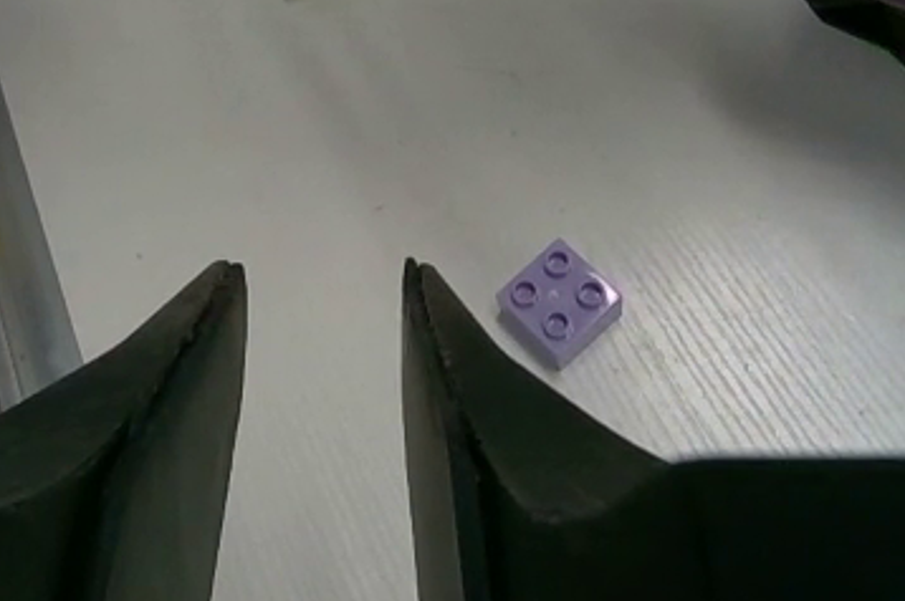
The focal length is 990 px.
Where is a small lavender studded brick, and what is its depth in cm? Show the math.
Pixel: (557, 306)
Edges: (523, 340), (593, 270)
Span in the image = sqrt((593 - 523)^2 + (340 - 270)^2) = 99 px
Real span: about 3.5 cm
Depth = focal length * real span / span in the image = 990 * 3.5 / 99 = 35.0 cm
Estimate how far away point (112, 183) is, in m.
0.433
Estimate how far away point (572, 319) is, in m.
0.343
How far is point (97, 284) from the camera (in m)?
0.413
